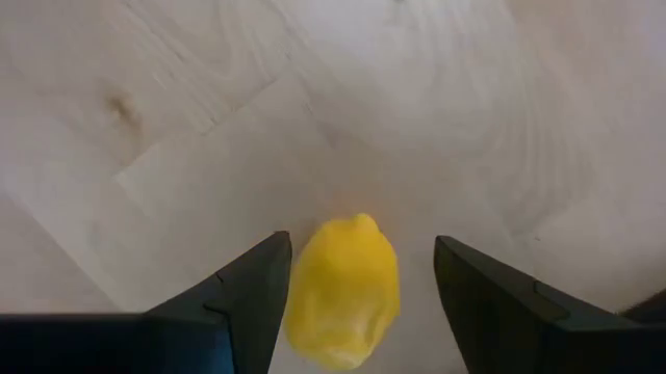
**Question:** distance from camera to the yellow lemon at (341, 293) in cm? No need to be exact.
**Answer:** 12 cm

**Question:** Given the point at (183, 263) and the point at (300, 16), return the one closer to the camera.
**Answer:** the point at (300, 16)

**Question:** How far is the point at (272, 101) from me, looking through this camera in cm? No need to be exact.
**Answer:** 15 cm

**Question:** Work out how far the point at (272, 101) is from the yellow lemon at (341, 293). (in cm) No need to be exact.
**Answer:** 9 cm

